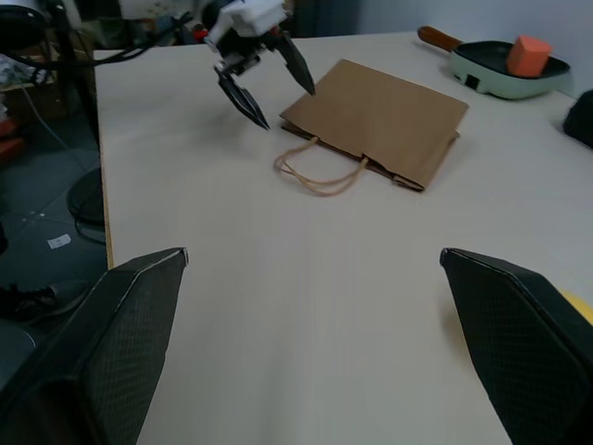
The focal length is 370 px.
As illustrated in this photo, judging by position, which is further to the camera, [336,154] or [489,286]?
[336,154]

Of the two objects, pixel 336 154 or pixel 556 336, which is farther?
pixel 336 154

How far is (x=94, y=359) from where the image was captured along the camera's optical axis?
5.4cm

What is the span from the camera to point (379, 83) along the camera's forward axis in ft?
1.596

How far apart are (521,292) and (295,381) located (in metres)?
0.203

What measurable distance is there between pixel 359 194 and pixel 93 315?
356mm

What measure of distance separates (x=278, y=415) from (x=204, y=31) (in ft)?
1.270

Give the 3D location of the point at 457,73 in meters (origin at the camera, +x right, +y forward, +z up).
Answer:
(0.308, 0.674, 0.275)

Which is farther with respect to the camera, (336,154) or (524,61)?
(524,61)

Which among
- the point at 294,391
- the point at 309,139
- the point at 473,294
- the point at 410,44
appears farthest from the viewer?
the point at 410,44

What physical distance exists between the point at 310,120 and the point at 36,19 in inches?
11.57

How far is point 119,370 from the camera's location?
0.199 ft

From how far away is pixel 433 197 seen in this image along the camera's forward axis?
410 mm

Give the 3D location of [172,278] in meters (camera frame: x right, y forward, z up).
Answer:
(-0.029, 0.089, -0.014)

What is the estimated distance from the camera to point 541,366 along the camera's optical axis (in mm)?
62

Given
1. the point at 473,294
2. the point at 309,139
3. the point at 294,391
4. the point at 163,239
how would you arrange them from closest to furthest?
1. the point at 473,294
2. the point at 294,391
3. the point at 163,239
4. the point at 309,139

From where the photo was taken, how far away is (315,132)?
1.480 ft

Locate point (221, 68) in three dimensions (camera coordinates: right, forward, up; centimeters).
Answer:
(-7.2, 37.9, 16.0)

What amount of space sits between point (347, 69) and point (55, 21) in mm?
345

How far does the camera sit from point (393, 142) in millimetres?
432

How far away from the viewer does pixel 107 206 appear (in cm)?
35.3

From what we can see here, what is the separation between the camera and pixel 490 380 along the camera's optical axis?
0.076 m

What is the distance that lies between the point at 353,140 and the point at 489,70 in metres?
0.360
